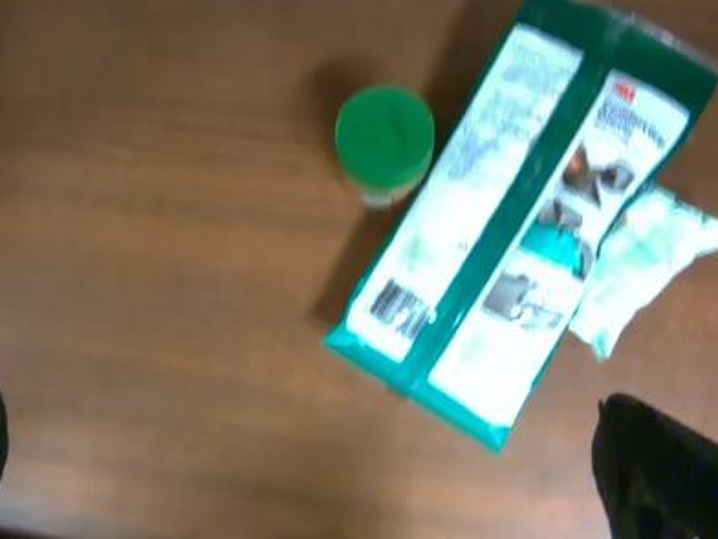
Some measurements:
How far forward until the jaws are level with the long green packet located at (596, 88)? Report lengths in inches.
12.8 in

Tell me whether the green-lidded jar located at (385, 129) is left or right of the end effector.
right

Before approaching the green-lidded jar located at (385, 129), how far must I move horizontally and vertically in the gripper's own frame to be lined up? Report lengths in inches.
2.6 in to the right, 1.8 in down

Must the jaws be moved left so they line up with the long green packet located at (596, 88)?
no

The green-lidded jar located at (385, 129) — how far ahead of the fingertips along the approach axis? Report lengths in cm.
31.0 cm

